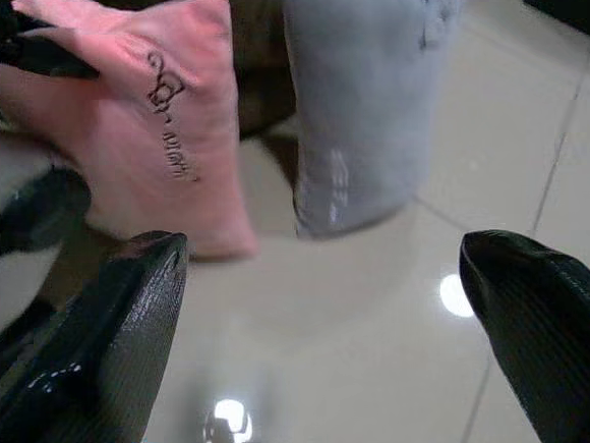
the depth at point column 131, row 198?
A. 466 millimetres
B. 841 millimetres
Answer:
A. 466 millimetres
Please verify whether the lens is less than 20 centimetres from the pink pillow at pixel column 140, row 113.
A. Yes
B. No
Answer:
B. No
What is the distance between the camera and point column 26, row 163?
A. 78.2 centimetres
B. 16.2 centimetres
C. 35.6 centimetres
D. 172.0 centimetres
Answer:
C. 35.6 centimetres
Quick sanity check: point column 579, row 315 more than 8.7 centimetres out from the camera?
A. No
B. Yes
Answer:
A. No
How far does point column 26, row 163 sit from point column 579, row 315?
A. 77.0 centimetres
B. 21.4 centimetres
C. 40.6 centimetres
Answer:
C. 40.6 centimetres
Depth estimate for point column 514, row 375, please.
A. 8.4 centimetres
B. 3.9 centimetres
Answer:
A. 8.4 centimetres
